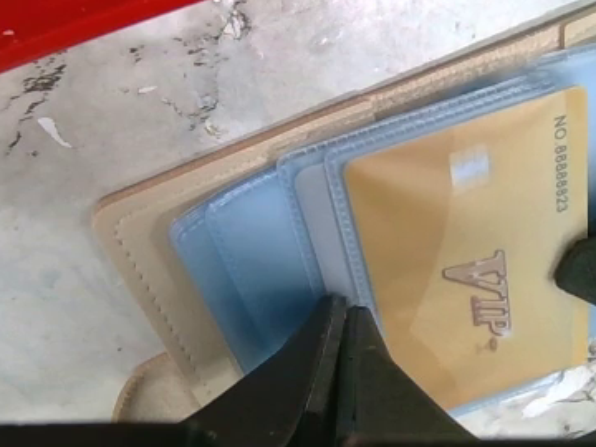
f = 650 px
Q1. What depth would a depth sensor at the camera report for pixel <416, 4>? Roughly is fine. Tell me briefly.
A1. Maybe 123 mm.

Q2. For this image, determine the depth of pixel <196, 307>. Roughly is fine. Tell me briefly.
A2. The depth is 142 mm.

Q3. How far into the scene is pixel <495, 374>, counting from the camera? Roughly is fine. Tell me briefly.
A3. Around 171 mm.

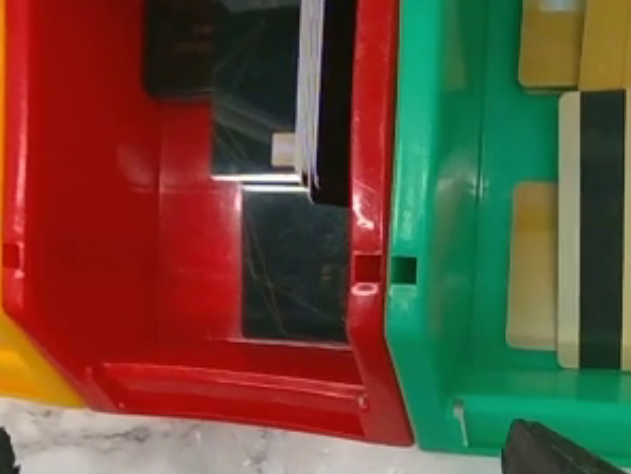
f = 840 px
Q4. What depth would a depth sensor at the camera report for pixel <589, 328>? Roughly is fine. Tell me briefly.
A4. Maybe 266 mm.

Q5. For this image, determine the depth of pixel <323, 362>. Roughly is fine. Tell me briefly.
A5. The depth is 276 mm.

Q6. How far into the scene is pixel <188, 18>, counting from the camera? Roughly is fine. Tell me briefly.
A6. Around 303 mm.

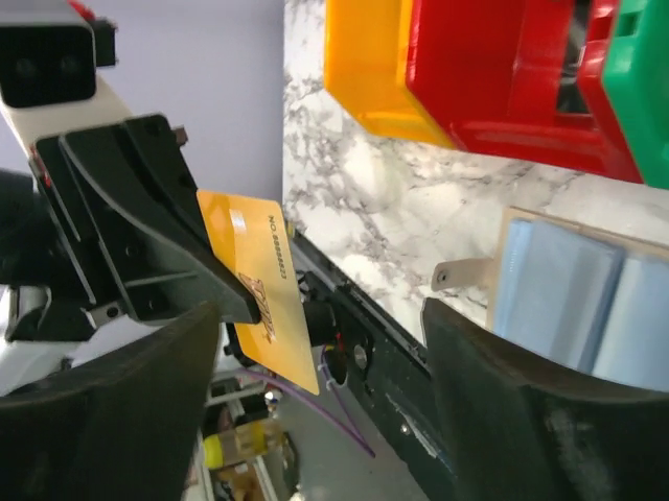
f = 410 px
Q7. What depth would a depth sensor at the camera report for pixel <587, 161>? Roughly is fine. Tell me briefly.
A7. Maybe 193 mm.

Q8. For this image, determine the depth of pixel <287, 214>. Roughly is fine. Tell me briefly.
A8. The depth is 715 mm.

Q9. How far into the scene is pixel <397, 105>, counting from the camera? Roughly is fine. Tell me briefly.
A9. Around 366 mm.

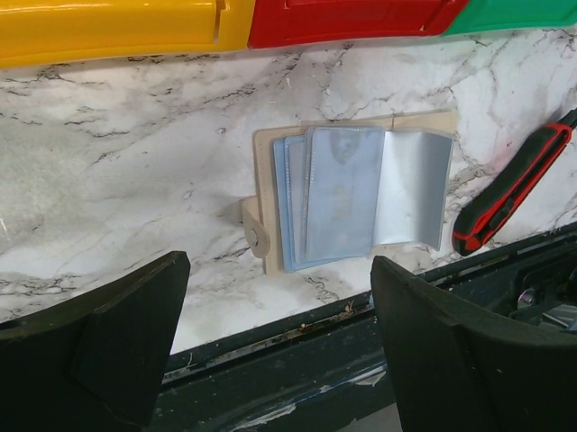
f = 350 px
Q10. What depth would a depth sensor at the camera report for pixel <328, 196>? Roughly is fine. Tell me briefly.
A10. Maybe 243 mm.

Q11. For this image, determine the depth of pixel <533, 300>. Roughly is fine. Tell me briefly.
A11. The depth is 402 mm.

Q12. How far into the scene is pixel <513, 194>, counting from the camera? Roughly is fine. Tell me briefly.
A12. Around 315 mm.

